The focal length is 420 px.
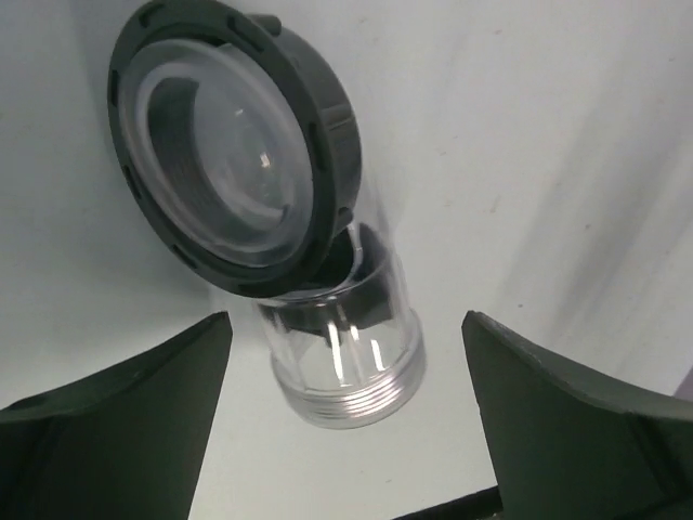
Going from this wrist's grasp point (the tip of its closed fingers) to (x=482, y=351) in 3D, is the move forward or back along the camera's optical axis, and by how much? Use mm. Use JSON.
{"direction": "back", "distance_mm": 18}

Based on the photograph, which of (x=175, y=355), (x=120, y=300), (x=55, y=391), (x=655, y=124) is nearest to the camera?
(x=55, y=391)

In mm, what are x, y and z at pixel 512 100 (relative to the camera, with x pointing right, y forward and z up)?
(73, 191, 74)

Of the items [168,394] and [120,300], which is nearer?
[168,394]

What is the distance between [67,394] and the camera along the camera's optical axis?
0.08m

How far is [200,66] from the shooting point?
0.09 m

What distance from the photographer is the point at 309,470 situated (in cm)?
22.7

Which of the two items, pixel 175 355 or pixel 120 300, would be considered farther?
pixel 120 300

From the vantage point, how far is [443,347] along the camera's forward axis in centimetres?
24.7

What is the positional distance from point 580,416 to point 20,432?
0.289 feet

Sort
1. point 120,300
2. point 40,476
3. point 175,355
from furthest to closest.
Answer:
point 120,300 → point 175,355 → point 40,476

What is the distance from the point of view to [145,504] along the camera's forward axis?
9.1 cm

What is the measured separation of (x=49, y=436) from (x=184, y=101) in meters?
0.08

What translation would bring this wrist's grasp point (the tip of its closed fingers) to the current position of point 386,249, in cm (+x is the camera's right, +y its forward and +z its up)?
(1.8, 3.8, 2.5)

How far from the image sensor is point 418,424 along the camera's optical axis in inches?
10.61

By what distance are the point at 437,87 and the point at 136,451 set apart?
0.15 meters

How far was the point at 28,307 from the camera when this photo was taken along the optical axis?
0.395ft

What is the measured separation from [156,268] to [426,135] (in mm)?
113

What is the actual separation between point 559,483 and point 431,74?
140mm

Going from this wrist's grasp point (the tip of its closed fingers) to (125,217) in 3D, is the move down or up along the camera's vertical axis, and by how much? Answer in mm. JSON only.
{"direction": "up", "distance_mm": 32}

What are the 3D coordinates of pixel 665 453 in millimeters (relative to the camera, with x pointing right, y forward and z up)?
(42, 57, -25)

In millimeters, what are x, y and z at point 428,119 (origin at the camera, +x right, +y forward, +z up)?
(31, 170, 58)

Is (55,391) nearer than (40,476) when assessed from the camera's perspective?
No

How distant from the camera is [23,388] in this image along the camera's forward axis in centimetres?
12.8

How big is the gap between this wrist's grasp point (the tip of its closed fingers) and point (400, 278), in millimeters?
59

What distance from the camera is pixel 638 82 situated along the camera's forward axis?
23.8 centimetres
